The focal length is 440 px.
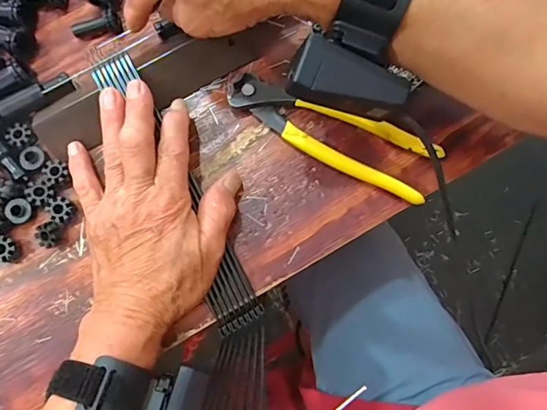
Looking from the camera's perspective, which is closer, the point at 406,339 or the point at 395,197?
the point at 395,197

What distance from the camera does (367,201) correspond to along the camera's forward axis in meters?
0.338

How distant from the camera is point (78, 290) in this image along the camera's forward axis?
329 mm

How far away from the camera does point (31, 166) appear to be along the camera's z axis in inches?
13.23

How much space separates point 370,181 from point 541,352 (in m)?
0.860

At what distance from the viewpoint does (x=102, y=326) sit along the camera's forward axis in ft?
0.913

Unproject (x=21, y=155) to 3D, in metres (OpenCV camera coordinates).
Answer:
(-0.190, -0.037, 0.335)

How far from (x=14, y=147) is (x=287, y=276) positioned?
0.228 metres

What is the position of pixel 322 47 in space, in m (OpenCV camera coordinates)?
(0.028, -0.089, 0.250)

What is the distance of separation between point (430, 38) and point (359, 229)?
14.5cm

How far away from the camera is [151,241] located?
290 millimetres

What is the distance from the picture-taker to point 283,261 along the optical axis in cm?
33.1

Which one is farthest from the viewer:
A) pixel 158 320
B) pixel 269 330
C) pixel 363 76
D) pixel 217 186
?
pixel 269 330

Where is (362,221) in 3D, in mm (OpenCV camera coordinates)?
(68, 12, 338)

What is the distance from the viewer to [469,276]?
1017 millimetres

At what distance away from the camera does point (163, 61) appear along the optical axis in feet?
1.104

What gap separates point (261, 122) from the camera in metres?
0.348

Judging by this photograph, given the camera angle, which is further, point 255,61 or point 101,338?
point 255,61

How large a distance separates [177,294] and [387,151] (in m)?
0.189

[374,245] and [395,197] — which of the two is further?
[374,245]

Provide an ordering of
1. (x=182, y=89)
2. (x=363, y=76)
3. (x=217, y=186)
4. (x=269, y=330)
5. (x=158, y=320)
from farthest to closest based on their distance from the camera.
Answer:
1. (x=269, y=330)
2. (x=182, y=89)
3. (x=217, y=186)
4. (x=158, y=320)
5. (x=363, y=76)

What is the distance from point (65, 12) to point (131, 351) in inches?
11.07

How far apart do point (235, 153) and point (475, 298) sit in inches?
34.00
